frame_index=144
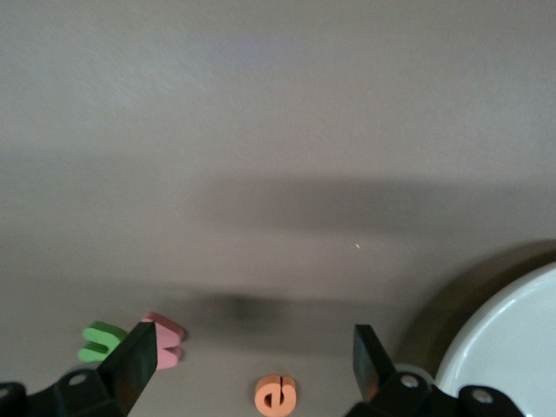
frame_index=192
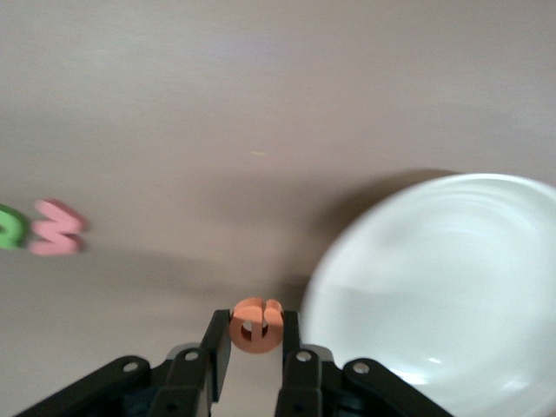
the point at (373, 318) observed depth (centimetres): 22.7
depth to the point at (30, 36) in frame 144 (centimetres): 17.1
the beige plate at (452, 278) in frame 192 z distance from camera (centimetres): 22.4
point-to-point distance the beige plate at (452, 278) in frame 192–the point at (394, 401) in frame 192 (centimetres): 15.5
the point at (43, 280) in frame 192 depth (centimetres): 21.6
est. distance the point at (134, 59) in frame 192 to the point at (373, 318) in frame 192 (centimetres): 21.8
